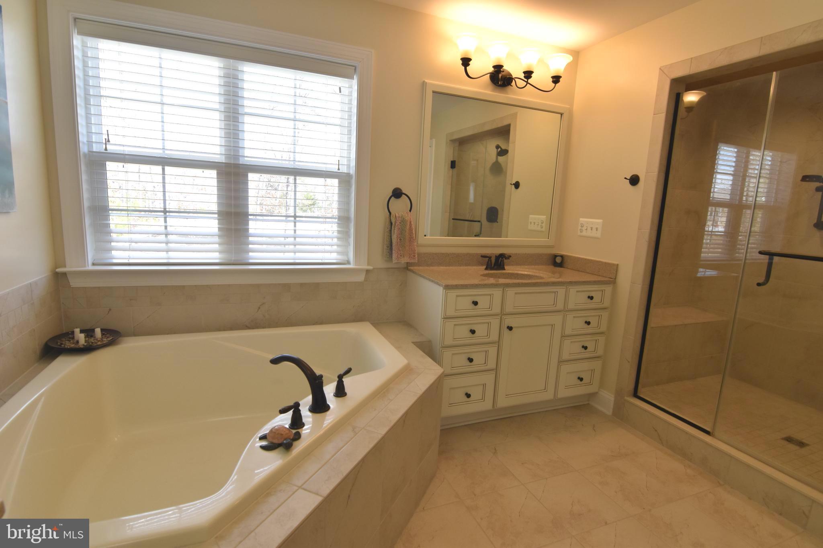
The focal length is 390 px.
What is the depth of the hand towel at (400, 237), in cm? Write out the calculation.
Edge pixels: (399, 212), (402, 263)
Actual size ≈ 32.7 cm
Size in the image = √((402 − 399)² + (263 − 212)²) = 51 px
Distance = focal length × actual size ÷ size in the image = 390 × 32.7 ÷ 51 = 250.1 cm
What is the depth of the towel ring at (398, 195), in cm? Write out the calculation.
Edge pixels: (399, 187), (390, 216)
Actual size ≈ 18.9 cm
Size in the image = √((399 − 390)² + (216 − 187)²) = 30 px
Distance = focal length × actual size ÷ size in the image = 390 × 18.9 ÷ 30 = 245.7 cm
